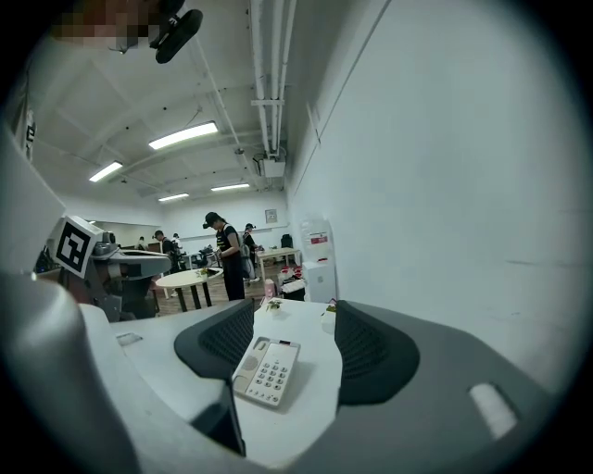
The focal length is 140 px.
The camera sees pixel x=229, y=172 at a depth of 4.197 m.
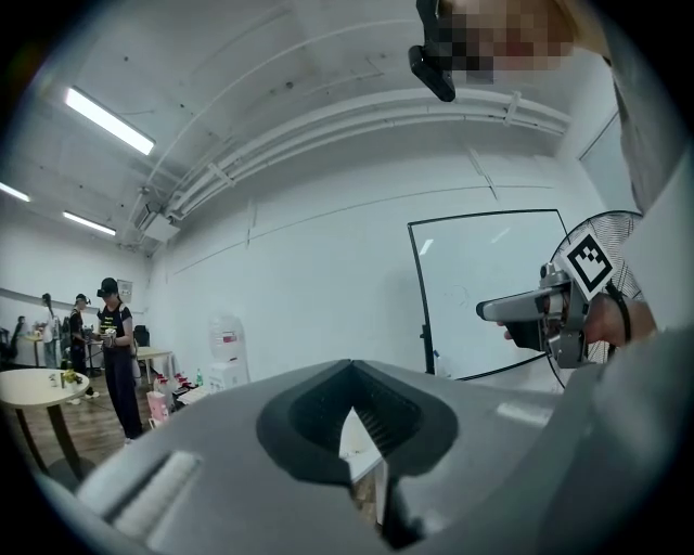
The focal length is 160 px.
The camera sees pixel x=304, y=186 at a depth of 1.586 m.
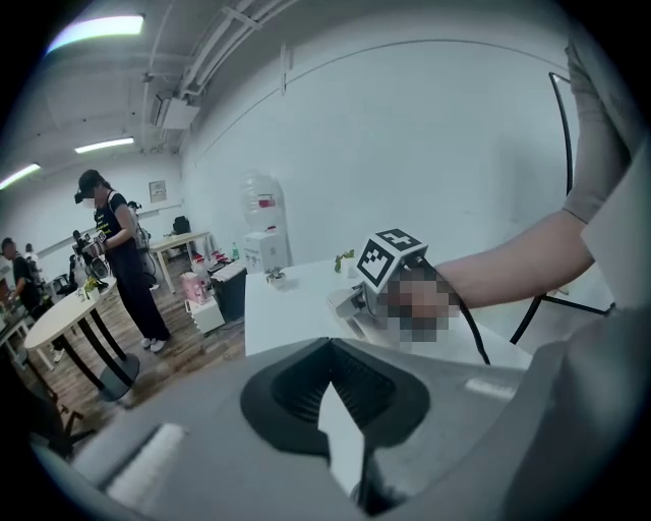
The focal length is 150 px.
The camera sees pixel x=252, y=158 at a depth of 1.283 m.
